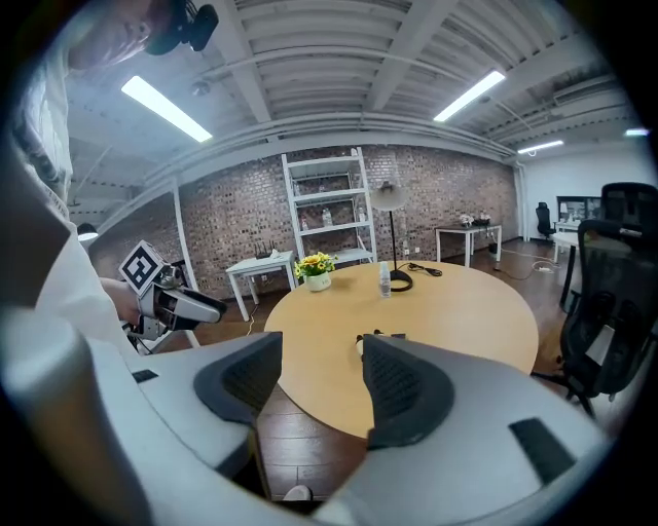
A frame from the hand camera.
<question>As seen in the photo, which lies farther from the camera: the point at 309,382 or the point at 194,235? Answer in a sentence.</question>
<answer>It would be the point at 194,235.</answer>
<question>What is the true 3D distance from the point at 417,152 to the point at 309,382? No need to be exact. Tell me briefly.</question>
<answer>About 3.7 metres.</answer>
<question>how far between the point at 228,290 and the point at 339,384
No need to be exact. Tell me briefly.</question>
<answer>Straight line: 3.0 metres.</answer>
<question>How far into the scene is the point at 411,215, counting from the camera? No need to be exact. Tell me briefly.</question>
<answer>About 2.7 metres from the camera.</answer>
